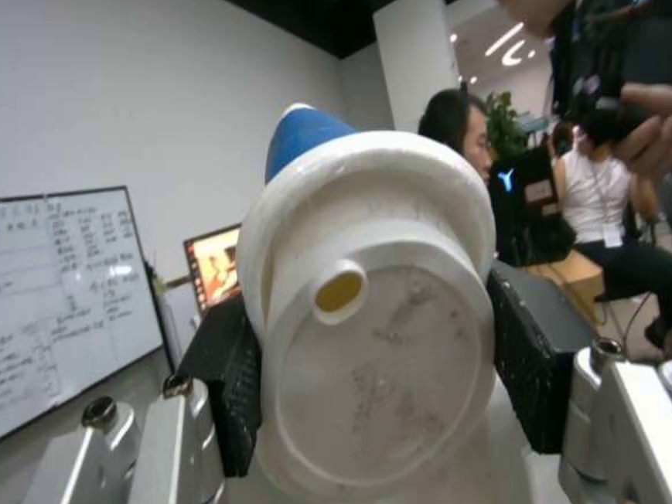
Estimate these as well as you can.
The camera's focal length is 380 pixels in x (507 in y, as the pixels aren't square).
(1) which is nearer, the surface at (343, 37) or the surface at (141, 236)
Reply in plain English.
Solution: The surface at (141, 236) is closer.
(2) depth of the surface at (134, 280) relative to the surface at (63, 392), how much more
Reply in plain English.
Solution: Depth difference is 0.44m.
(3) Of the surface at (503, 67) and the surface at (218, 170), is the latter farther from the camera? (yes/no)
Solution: No.
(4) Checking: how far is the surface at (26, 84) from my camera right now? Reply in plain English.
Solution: That's 2.23m.
